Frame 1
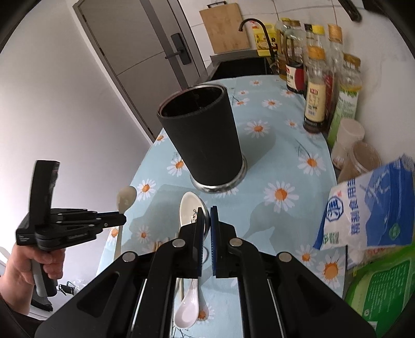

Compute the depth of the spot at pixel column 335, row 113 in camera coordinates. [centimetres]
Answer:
approximately 21.8cm
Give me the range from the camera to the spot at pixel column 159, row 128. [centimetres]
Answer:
approximately 169.4cm
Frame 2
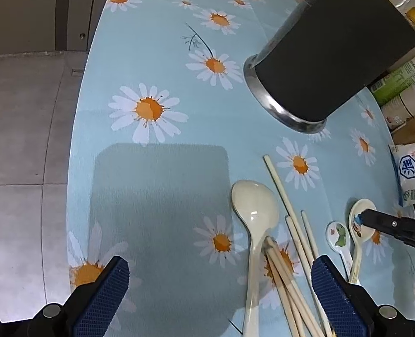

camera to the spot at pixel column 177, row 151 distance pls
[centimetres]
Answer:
approximately 19.1cm
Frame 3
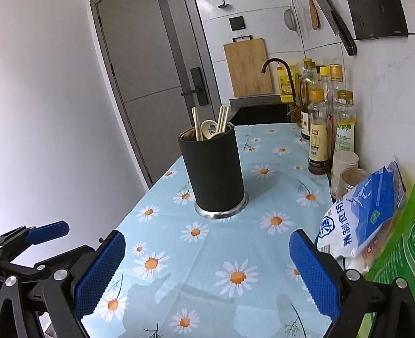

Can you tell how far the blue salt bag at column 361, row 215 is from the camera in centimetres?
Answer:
approximately 21.0cm
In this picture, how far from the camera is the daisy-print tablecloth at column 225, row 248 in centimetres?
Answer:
approximately 32.8cm
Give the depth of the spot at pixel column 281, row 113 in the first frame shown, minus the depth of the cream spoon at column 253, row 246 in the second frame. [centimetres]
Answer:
20.7cm
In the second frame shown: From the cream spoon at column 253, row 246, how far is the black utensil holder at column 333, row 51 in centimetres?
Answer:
approximately 17.4cm
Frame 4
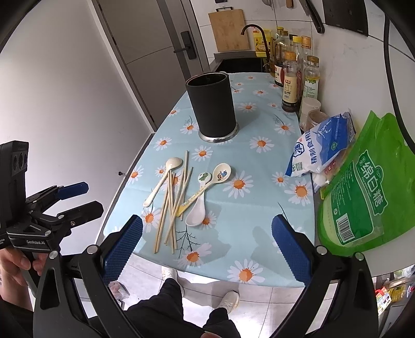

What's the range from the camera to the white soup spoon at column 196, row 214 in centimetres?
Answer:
approximately 30.7cm
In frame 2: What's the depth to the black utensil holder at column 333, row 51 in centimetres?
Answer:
approximately 18.3cm
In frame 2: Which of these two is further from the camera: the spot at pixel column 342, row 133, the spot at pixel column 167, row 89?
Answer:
the spot at pixel column 342, row 133
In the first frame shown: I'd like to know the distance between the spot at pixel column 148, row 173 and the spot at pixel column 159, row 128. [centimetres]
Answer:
approximately 144.5cm
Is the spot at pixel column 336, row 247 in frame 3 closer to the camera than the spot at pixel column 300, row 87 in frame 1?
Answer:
yep
